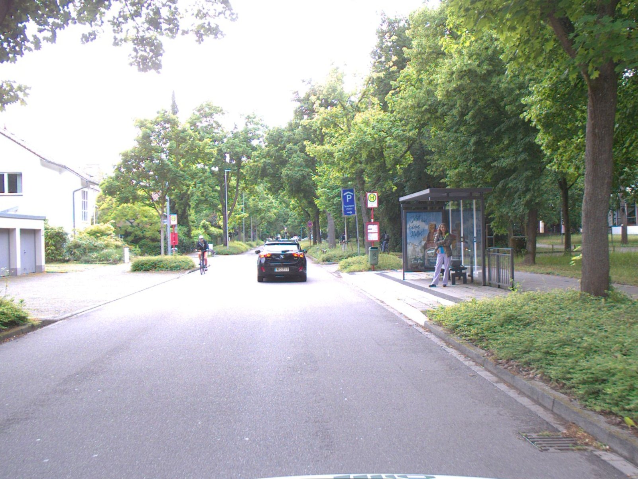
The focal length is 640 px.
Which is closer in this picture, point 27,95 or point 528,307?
point 528,307

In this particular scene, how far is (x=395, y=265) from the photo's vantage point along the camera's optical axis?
2671 centimetres

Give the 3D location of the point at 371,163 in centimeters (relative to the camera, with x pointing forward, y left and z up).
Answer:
(2795, -227, 315)

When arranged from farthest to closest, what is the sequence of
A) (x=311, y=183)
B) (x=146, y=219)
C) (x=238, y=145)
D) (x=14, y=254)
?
1. (x=238, y=145)
2. (x=146, y=219)
3. (x=311, y=183)
4. (x=14, y=254)

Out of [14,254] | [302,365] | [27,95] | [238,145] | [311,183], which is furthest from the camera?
[238,145]

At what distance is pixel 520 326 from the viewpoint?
25.0ft

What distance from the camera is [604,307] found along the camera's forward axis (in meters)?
7.78

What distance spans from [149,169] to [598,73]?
27.5 metres

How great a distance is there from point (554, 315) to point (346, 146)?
20.5 meters

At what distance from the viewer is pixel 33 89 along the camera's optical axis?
546 inches

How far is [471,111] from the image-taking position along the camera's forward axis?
23481mm

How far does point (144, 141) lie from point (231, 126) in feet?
109

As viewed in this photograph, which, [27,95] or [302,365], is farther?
[27,95]

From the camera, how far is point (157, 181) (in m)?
33.7

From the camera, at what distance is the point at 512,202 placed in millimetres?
24928

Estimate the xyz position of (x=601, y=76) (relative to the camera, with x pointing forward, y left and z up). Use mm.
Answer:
(8032, -3597, 1983)

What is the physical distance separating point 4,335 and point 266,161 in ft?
135

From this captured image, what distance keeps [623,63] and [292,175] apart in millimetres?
41333

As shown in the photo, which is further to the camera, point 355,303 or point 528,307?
point 355,303

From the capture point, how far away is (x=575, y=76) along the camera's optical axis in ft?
23.8

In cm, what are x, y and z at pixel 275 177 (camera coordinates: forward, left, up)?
(5311, 357, 488)

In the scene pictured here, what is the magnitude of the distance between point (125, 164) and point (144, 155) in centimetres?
123

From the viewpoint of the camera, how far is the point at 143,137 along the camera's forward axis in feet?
108
